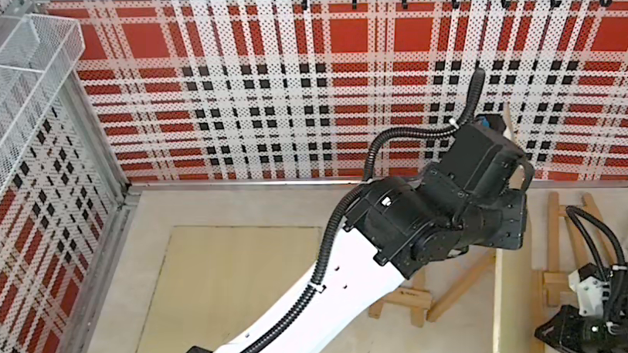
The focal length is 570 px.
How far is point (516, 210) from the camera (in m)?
0.616
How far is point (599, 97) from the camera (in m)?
1.129
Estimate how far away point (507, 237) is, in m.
0.624
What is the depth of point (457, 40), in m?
1.022
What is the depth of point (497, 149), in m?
0.506
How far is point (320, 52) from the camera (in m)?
1.042
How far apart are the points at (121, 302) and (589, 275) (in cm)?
81.7
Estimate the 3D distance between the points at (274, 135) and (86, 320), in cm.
51.3
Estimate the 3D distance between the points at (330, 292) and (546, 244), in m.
0.758
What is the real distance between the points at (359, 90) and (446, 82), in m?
0.169
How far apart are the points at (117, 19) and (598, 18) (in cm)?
83.1
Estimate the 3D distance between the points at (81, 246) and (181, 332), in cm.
32.7
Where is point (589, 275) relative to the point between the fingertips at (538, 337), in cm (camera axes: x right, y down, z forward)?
6.0, -10.8, -6.3
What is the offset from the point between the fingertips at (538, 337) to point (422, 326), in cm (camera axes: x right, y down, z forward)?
-18.6, -0.9, 6.7
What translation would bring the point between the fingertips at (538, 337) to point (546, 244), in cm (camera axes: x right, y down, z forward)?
7.4, -15.4, 19.0
